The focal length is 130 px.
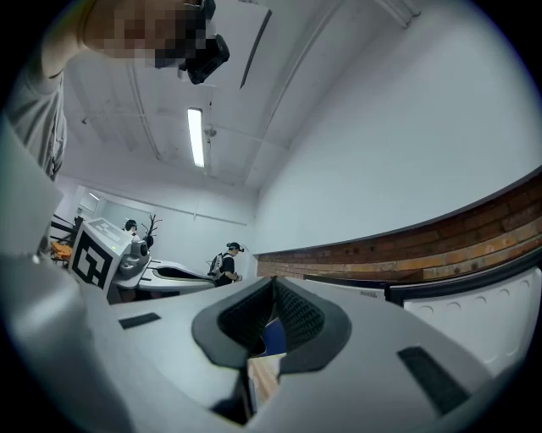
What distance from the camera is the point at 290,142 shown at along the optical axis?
194.1 centimetres

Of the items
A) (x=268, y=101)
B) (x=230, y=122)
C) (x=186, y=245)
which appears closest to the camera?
(x=268, y=101)

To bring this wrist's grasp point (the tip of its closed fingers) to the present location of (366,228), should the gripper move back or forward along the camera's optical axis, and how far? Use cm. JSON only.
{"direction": "forward", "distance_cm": 48.5}

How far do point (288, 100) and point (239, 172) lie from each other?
2.00 m

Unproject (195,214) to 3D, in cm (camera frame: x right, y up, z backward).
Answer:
(-186.4, 2.2, -277.2)

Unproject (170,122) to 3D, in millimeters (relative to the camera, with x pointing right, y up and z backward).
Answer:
(-1950, 1767, -1714)

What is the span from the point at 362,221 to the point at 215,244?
290.9 centimetres

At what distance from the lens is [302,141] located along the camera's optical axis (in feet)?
5.04

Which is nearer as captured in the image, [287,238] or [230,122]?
[287,238]

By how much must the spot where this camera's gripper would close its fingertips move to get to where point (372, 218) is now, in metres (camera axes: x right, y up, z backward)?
(0.515, 0.036, -0.462)

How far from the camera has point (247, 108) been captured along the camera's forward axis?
1.53 metres

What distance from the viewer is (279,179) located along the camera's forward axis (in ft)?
6.84

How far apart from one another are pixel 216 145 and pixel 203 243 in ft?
6.97

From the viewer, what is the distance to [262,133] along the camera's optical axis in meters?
1.85

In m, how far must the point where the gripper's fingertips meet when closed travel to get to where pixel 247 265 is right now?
3.06

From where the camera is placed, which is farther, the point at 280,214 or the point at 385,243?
the point at 280,214

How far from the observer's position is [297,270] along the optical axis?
4.358ft

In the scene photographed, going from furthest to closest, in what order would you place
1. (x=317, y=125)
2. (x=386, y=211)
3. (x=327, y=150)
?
1. (x=317, y=125)
2. (x=327, y=150)
3. (x=386, y=211)

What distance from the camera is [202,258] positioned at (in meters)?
2.59

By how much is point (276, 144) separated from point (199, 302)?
2235 mm

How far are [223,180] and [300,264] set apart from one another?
2.92 metres

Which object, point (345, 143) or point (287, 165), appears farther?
point (287, 165)

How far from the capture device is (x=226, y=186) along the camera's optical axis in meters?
3.24

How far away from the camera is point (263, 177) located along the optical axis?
2921mm

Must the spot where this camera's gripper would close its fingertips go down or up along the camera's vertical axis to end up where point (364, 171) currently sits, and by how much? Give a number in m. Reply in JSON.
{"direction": "up", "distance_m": 0.317}

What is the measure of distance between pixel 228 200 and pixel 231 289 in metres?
3.32

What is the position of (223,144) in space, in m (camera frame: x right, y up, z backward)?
(-0.959, 1.353, -2.163)
